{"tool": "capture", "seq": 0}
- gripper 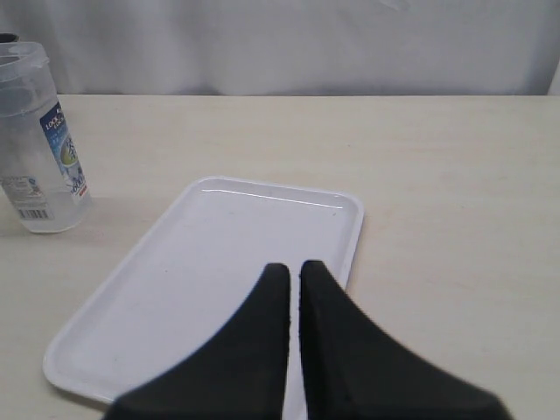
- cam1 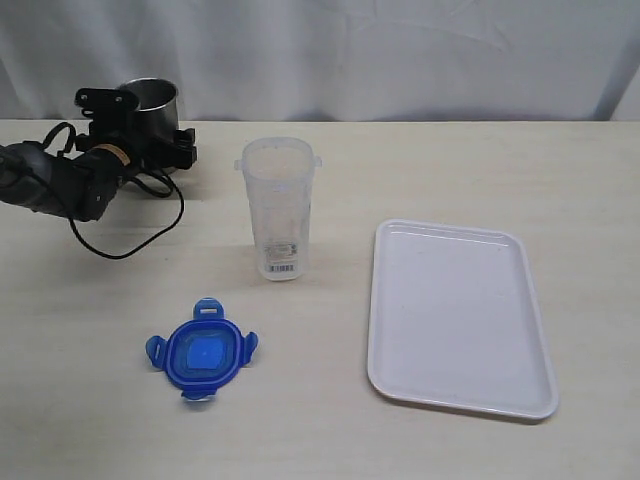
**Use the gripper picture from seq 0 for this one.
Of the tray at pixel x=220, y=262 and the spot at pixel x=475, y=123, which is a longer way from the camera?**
The spot at pixel x=475, y=123 sits farther back.

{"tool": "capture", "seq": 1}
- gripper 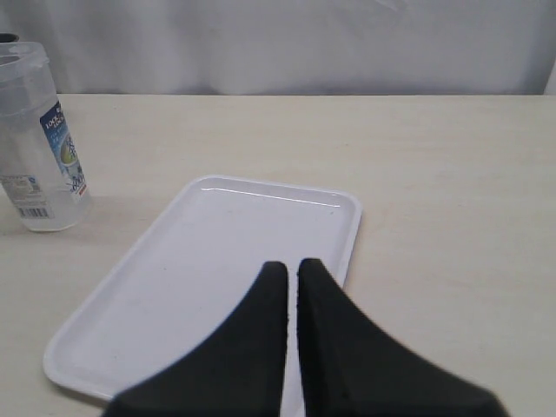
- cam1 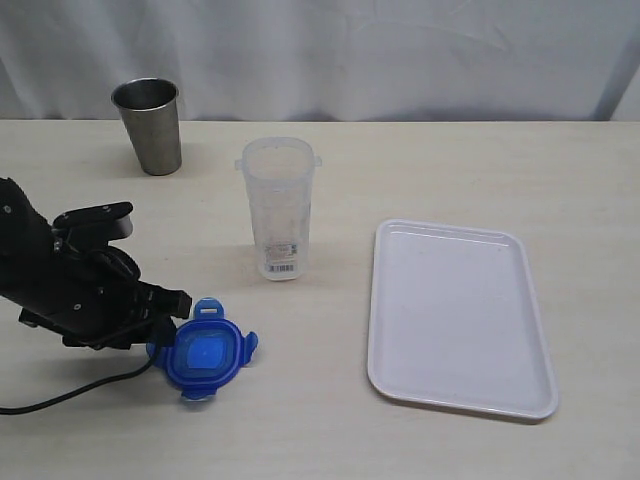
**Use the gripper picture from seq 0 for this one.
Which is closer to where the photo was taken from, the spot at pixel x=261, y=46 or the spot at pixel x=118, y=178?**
The spot at pixel x=118, y=178, it seems.

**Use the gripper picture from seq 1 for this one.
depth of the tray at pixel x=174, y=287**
Roughly 373 mm.

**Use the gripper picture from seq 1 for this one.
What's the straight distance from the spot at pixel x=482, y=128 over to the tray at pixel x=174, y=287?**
Approximately 457 mm.

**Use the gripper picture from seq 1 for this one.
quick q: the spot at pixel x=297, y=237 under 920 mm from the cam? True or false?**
true

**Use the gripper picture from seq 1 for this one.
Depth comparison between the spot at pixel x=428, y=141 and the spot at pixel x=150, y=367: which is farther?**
the spot at pixel x=428, y=141

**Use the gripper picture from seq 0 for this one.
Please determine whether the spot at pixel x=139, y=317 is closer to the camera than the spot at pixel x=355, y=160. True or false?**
true

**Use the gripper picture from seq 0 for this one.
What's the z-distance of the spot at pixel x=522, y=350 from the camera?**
I'd say 311 mm.

